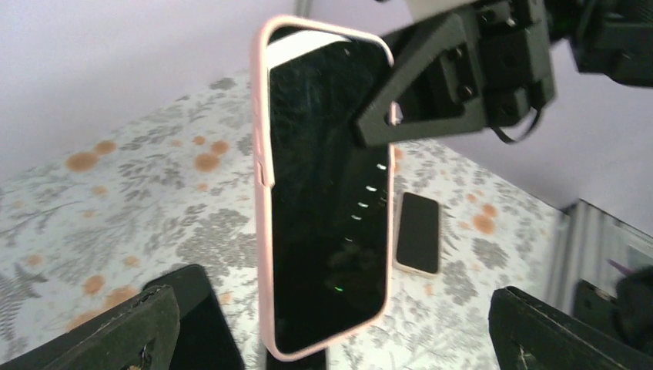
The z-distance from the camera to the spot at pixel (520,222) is 23.8 inches.
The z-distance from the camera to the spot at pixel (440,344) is 17.0 inches.
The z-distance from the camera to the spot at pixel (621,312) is 15.9 inches.
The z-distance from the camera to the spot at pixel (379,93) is 6.3 inches.
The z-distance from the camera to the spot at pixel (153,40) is 21.0 inches.
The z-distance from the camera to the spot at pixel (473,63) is 6.8 inches.
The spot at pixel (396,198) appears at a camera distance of 22.9 inches.
